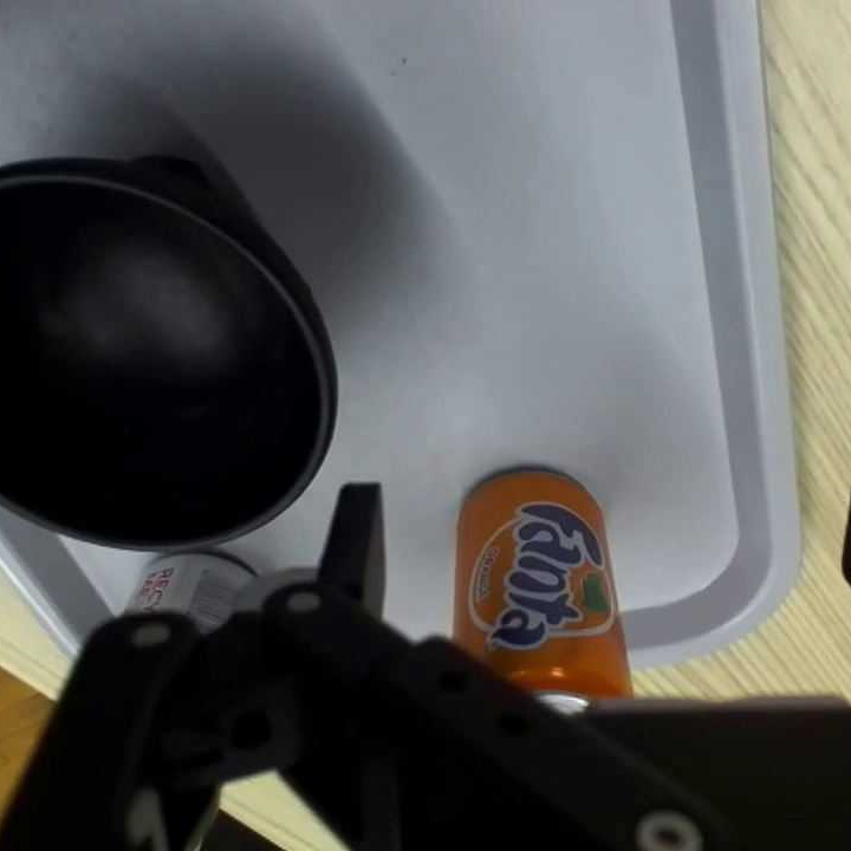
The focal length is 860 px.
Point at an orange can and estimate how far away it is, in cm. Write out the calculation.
Position in the image: (537, 604)
Endpoints: (455, 605), (611, 577)
Apparent size = √((611 - 455)² + (605 - 577)²) = 158 px
True size ≈ 5.3 cm
Distance from the camera = focal length · true size / apparent size = 860 · 5.3 / 158 = 28.8 cm
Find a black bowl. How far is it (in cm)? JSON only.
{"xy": [111, 362], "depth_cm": 28.2}
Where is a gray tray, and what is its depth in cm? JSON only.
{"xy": [489, 155], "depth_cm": 26.0}
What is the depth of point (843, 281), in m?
0.282
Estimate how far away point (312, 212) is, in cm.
27.2
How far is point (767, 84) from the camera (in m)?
0.249
